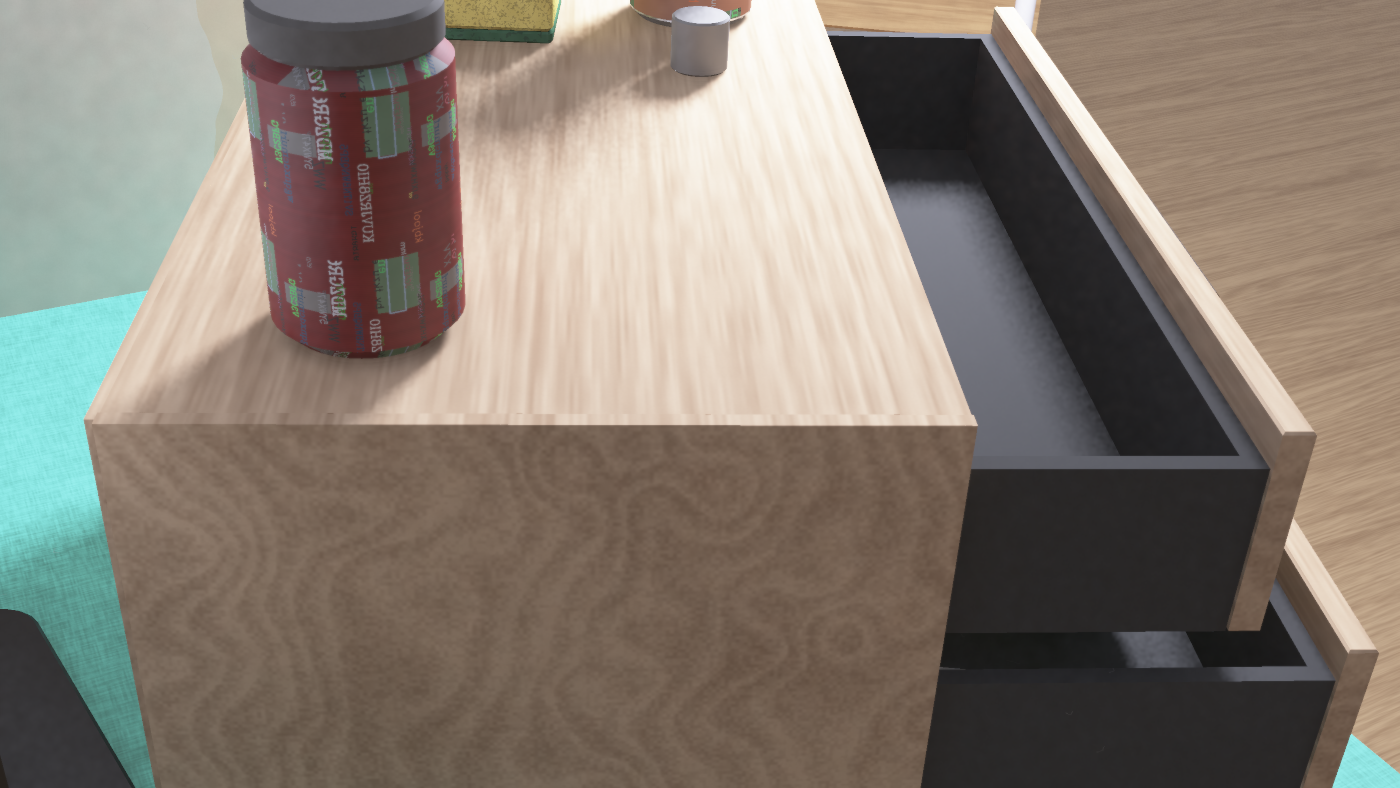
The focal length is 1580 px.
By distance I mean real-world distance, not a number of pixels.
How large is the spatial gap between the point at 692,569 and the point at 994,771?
0.541 ft

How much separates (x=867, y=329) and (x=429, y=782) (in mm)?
232

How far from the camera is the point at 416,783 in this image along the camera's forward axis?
1.919 feet

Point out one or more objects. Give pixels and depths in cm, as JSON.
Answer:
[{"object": "jar", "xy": [356, 171], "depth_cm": 49.4}]

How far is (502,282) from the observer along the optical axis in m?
0.59

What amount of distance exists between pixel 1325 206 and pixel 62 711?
2.87 m

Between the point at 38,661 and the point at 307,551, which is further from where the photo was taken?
the point at 38,661

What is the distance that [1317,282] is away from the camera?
2.86m

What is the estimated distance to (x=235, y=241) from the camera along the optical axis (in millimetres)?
607

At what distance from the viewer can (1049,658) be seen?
710mm

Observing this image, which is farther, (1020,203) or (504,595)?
(1020,203)

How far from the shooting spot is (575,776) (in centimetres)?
58.8

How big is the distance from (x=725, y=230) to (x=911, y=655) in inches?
7.25

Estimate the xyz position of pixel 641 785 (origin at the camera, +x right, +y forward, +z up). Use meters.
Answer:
(-0.022, 0.592, -0.147)

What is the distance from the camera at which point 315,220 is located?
1.651ft

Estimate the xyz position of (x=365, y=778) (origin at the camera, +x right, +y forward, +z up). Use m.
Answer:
(-0.123, 0.582, -0.141)

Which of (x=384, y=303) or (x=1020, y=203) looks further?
(x=1020, y=203)

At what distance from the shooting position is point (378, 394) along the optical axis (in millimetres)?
517
